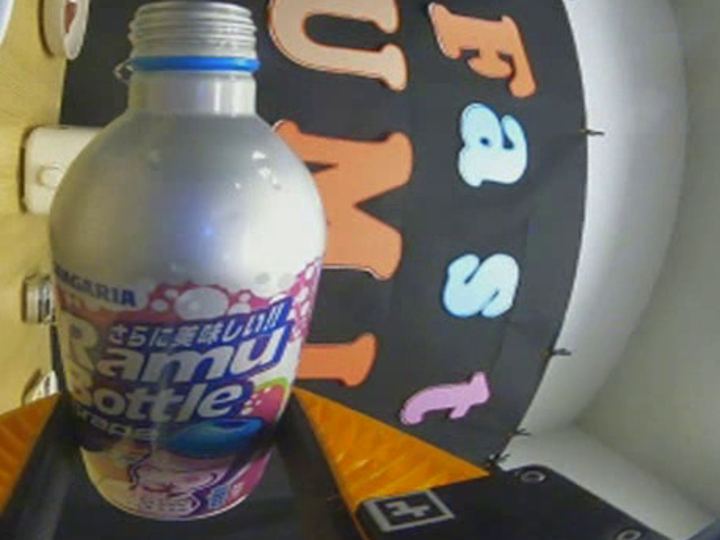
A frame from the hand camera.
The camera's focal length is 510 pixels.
Looking at this photo, is the white wall socket seen at [49, 165] or the bottle seen at [185, 259] farther from where the picture was taken? Answer: The white wall socket
Compare the depth of the spot at [477, 123] and the spot at [129, 286]; which is closer to the camera? Answer: The spot at [129, 286]
Please determine how far apart the bottle seen at [185, 259] and the white wall socket seen at [49, 165] are. Answer: 49.3 centimetres
Depth of the spot at [529, 251] from the viewer? Answer: 104.9 centimetres
